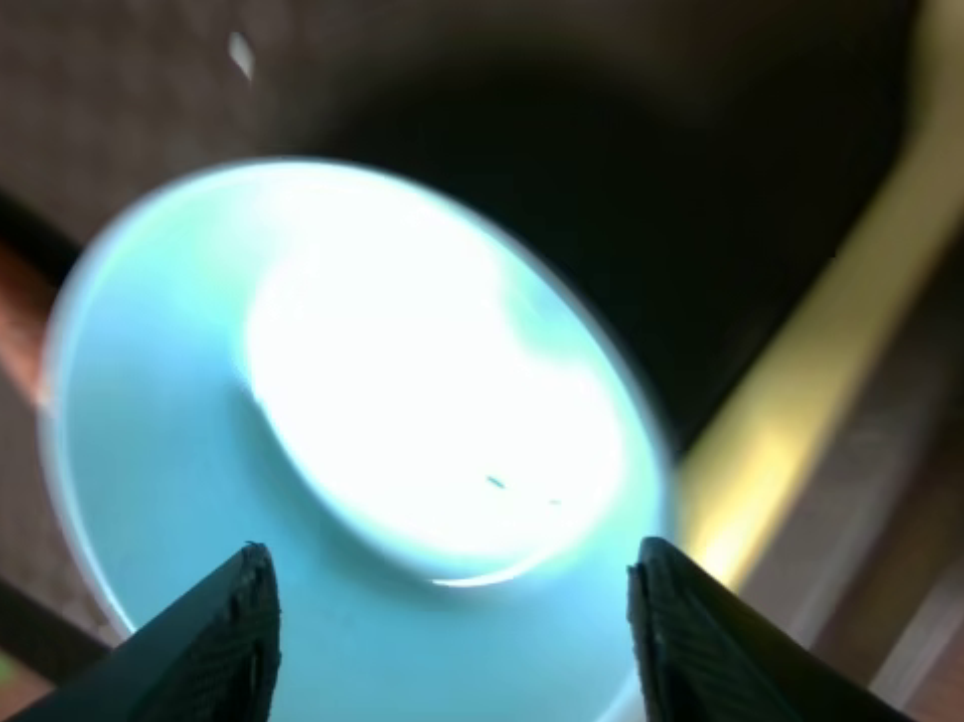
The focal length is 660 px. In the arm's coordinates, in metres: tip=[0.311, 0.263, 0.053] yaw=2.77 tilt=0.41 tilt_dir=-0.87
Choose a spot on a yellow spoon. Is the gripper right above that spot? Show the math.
Yellow spoon: pixel (812, 403)
Going straight down, the gripper lands at: (532, 461)
Gap right in the image ≈ 0.053 m
Gap up in the image ≈ 0.020 m
Image right, in the arm's axes = (cos(yaw), sin(yaw)) = (cos(2.77), sin(2.77)) = (-0.932, 0.363)
Image up, in the arm's axes = (-sin(yaw), cos(yaw)) = (-0.363, -0.932)
Move = gap right × image right + gap up × image up = 0.053 × (-0.932, 0.363) + 0.020 × (-0.363, -0.932) = (-0.057, 0.001) m
Target = tip + move = (0.311, 0.263) + (-0.057, 0.001) = (0.254, 0.264) m
Distance to move = √((-0.057)² + 0.001²) = 0.057 m
Lined up (within 0.02 m)? 0.057 ≥ 0.02, so no
